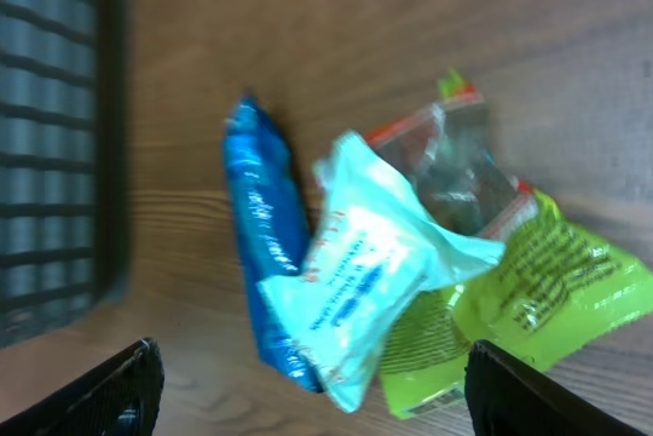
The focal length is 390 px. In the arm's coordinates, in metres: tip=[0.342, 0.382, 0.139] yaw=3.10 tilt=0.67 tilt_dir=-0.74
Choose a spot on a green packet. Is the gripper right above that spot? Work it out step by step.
Green packet: pixel (570, 288)
Spot straight below the gripper: (415, 295)
Offset right in the picture ~ 0.057 m
Offset up in the picture ~ 0.001 m
Picture right, in the arm's axes = (cos(yaw), sin(yaw)) = (cos(3.10), sin(3.10)) = (-0.999, 0.042)
Picture up, in the arm's axes = (-sin(yaw), cos(yaw)) = (-0.042, -0.999)
Move = offset right * picture right + offset up * picture up = 0.057 * (-0.999, 0.042) + 0.001 * (-0.042, -0.999) = (-0.057, 0.001) m
Target = tip + move = (0.342, 0.382) + (-0.057, 0.001) = (0.285, 0.383) m
Distance to move = sqrt((-0.057)**2 + 0.001**2) = 0.057 m
Lined up (within 0.02 m)? 0.057 >= 0.02, so no
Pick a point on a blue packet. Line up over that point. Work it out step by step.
Blue packet: pixel (269, 210)
Spot straight below the gripper: (415, 295)
Offset right in the picture ~ -0.105 m
Offset up in the picture ~ 0.036 m
Picture right, in the arm's axes = (cos(yaw), sin(yaw)) = (cos(3.10), sin(3.10)) = (-0.999, 0.042)
Picture up, in the arm's axes = (-sin(yaw), cos(yaw)) = (-0.042, -0.999)
Move = offset right * picture right + offset up * picture up = -0.105 * (-0.999, 0.042) + 0.036 * (-0.042, -0.999) = (0.103, -0.040) m
Target = tip + move = (0.342, 0.382) + (0.103, -0.040) = (0.445, 0.342) m
Distance to move = sqrt(0.103**2 + (-0.040)**2) = 0.110 m
Lined up already (within 0.02 m)? 0.110 >= 0.02, so no
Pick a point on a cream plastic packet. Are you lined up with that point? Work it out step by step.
Cream plastic packet: pixel (383, 256)
Spot straight below the gripper: (415, 295)
Offset right in the picture ~ -0.013 m
Offset up in the picture ~ 0.016 m
Picture right, in the arm's axes = (cos(yaw), sin(yaw)) = (cos(3.10), sin(3.10)) = (-0.999, 0.042)
Picture up, in the arm's axes = (-sin(yaw), cos(yaw)) = (-0.042, -0.999)
Move = offset right * picture right + offset up * picture up = -0.013 * (-0.999, 0.042) + 0.016 * (-0.042, -0.999) = (0.012, -0.017) m
Target = tip + move = (0.342, 0.382) + (0.012, -0.017) = (0.354, 0.365) m
Distance to move = sqrt(0.012**2 + (-0.017)**2) = 0.021 m
Lined up (within 0.02 m)? 0.021 >= 0.02, so no
